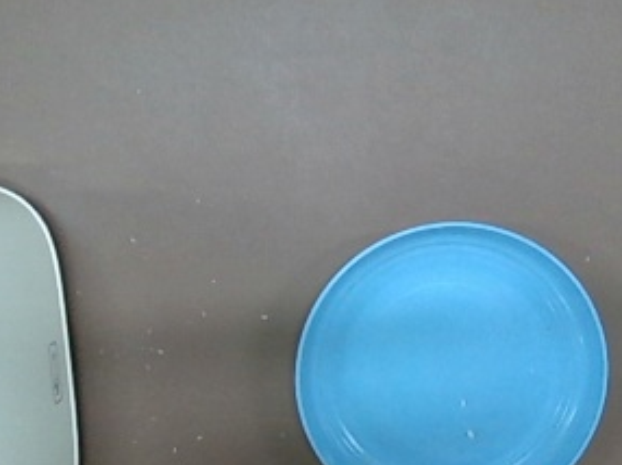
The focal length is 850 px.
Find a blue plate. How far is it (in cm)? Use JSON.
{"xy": [451, 370], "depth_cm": 55.1}
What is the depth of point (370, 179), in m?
0.533
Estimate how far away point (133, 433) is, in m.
0.569
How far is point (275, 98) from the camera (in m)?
0.523
